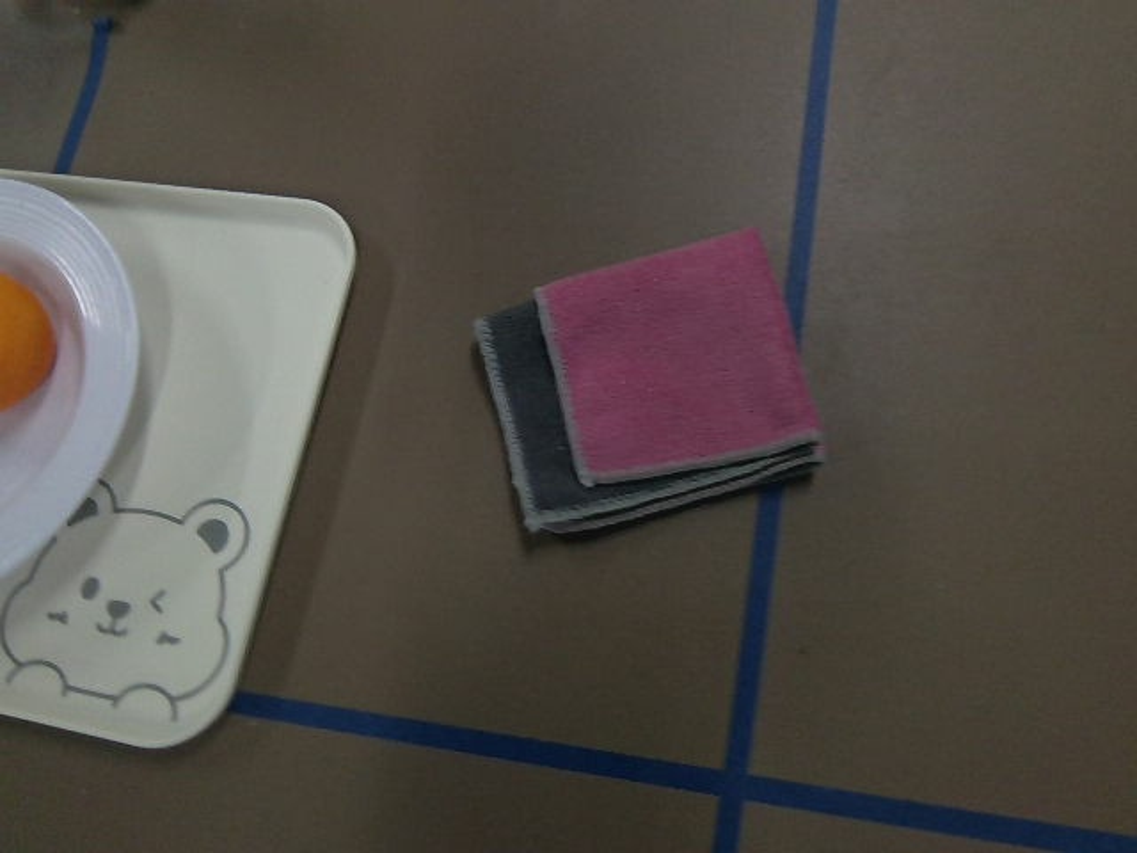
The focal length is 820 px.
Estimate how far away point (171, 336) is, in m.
0.408
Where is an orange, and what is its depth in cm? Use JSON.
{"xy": [25, 324], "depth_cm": 38.6}
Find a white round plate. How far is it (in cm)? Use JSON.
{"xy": [61, 434], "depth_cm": 38.8}
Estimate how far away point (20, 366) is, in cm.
38.4
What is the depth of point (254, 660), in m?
0.372
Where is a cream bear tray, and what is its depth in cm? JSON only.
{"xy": [128, 617], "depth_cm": 38.0}
